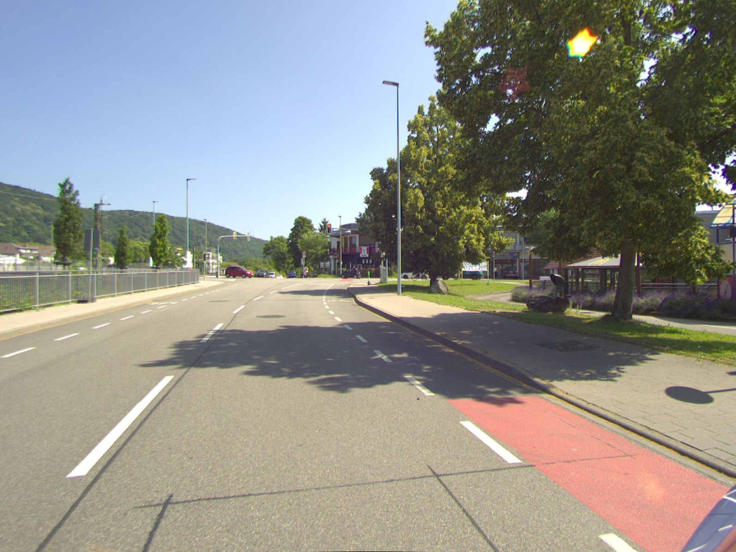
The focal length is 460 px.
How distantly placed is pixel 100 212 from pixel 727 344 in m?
51.8

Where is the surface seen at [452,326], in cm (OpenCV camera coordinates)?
(197, 112, 1055)

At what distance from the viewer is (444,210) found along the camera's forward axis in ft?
82.8

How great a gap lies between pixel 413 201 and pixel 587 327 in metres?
16.4

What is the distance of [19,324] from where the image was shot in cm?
1169

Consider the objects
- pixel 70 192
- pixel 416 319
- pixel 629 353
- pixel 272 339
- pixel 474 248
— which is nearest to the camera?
pixel 629 353

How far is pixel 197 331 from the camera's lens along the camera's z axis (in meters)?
10.6

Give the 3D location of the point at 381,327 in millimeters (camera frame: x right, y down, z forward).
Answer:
(330, 1241, 11420)

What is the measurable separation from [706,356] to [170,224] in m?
35.5

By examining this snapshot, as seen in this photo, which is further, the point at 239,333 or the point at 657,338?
the point at 239,333

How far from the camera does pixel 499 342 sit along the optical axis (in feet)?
27.1

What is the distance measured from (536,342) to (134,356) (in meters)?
6.95

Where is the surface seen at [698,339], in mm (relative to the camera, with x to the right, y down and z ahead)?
(5756, 1058, 7935)

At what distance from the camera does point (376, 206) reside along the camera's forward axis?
27673mm

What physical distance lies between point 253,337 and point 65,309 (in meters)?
10.1

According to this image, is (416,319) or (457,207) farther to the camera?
(457,207)

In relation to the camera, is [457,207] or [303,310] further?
[457,207]

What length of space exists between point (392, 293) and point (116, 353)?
52.3 ft

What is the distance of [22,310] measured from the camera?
15300mm

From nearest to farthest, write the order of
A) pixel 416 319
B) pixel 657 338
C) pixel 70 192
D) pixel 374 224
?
pixel 657 338
pixel 416 319
pixel 70 192
pixel 374 224

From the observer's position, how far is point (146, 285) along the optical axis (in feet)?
93.1

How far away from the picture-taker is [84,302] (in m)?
18.6

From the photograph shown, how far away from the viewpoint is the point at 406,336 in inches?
397
